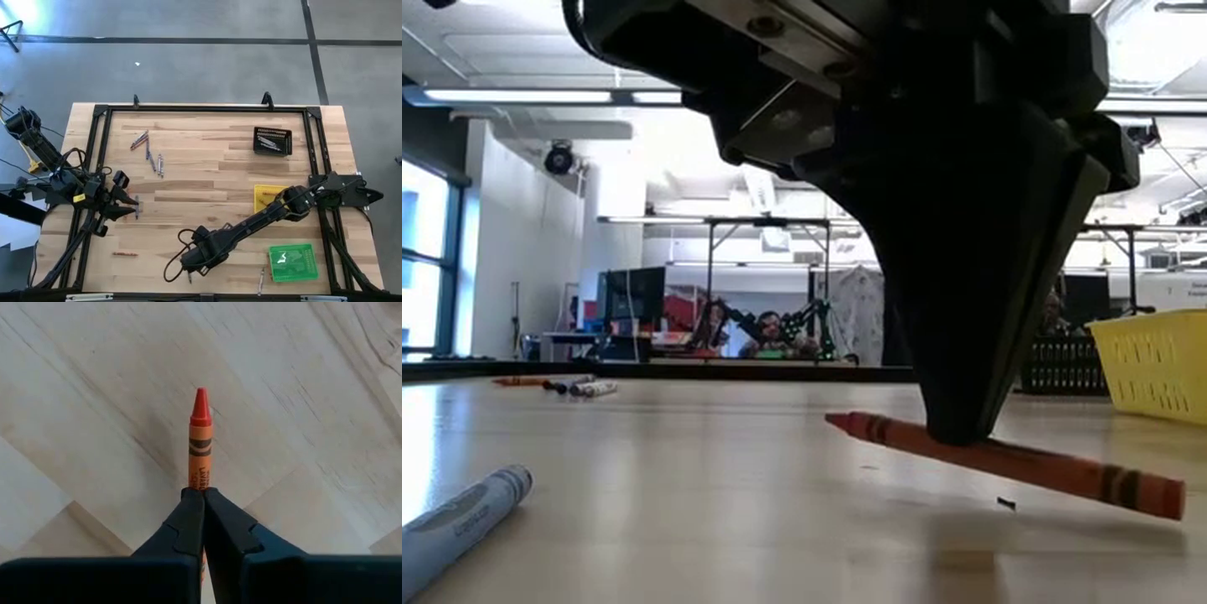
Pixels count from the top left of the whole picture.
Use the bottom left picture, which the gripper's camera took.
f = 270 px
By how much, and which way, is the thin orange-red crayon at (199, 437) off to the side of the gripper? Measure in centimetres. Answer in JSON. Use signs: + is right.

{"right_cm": -0.3}

